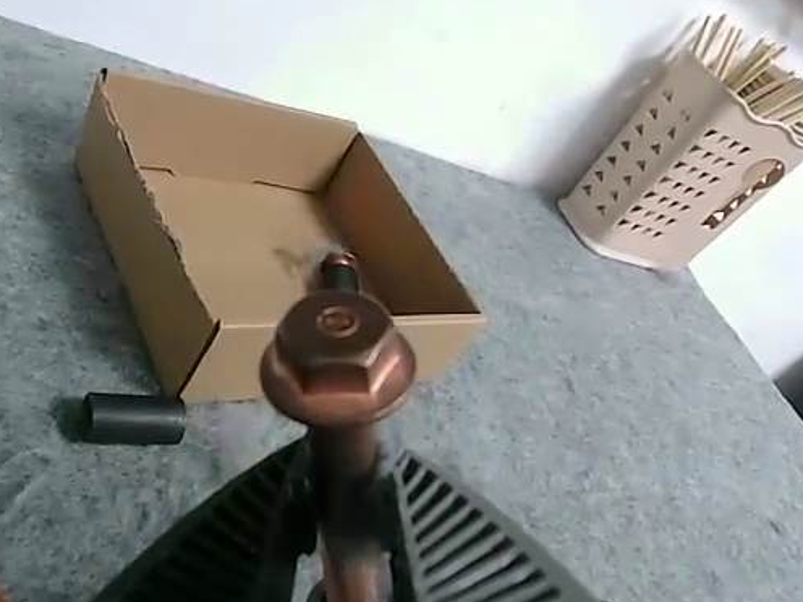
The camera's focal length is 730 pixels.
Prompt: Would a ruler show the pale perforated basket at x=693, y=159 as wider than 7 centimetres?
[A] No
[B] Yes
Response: B

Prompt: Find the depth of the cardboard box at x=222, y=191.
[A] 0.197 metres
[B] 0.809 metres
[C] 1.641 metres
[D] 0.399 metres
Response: D

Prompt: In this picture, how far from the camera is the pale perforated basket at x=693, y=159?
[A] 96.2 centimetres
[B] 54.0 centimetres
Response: B

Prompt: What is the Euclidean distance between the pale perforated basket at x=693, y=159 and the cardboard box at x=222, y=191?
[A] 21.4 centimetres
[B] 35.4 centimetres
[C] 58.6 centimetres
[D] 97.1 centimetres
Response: B

